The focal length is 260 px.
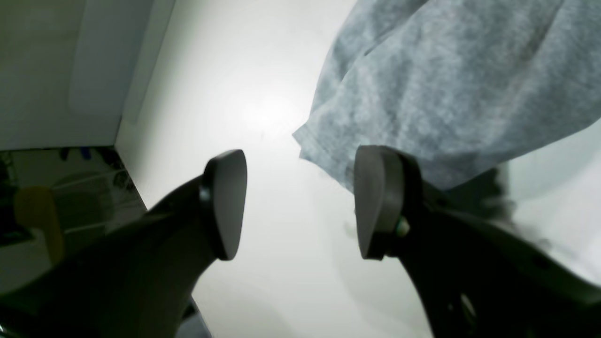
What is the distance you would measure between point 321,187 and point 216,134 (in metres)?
0.214

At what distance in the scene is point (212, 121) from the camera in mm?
428

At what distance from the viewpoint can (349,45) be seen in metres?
0.223

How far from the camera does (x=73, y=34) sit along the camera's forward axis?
451 millimetres

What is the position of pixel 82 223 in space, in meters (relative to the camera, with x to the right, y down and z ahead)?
(-1.352, 0.315, 1.527)

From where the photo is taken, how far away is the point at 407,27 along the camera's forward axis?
0.568 feet

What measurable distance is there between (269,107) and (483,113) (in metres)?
0.254

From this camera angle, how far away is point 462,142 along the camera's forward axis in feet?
0.536

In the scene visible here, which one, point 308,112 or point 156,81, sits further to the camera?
point 156,81

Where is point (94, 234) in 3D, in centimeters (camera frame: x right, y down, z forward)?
(-127.2, 37.5, 152.2)

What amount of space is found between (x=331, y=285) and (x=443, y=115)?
26.2cm

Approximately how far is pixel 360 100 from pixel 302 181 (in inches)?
6.43

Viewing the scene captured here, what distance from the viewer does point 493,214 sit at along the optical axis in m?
0.215

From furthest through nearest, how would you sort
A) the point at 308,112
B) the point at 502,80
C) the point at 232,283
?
the point at 232,283 → the point at 308,112 → the point at 502,80

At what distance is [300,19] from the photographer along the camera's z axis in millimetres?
294

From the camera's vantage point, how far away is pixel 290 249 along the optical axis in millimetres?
366

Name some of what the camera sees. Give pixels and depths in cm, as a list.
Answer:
- shirt [446,85]: 15.9 cm

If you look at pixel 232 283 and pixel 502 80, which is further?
pixel 232 283
